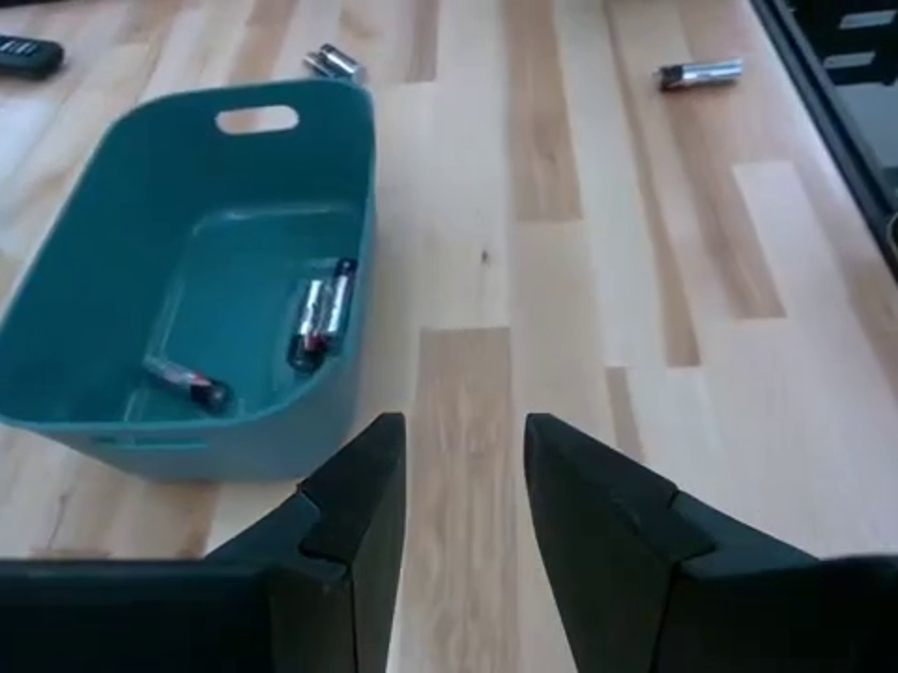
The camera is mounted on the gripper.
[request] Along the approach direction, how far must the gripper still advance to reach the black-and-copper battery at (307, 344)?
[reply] It's 18.8 centimetres.
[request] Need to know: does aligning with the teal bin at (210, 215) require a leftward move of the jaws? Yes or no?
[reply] Yes.
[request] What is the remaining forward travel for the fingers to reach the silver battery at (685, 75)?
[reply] That'd be 33.1 centimetres.
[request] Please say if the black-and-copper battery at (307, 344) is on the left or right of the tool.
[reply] From what I can see, left.
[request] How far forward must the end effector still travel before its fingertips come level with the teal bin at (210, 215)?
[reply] Approx. 28.5 centimetres.
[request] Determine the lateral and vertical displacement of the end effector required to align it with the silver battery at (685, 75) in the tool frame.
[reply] To line the gripper up with the silver battery at (685, 75) in its own frame, it should move 17.0 centimetres right and 8.5 centimetres up.
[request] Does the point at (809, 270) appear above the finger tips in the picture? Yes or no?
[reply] Yes.
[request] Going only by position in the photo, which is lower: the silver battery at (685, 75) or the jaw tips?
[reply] The jaw tips are lower in the photo.
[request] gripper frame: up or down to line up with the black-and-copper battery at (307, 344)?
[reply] For pointing at the black-and-copper battery at (307, 344), the required vertical shift in the gripper frame is down.
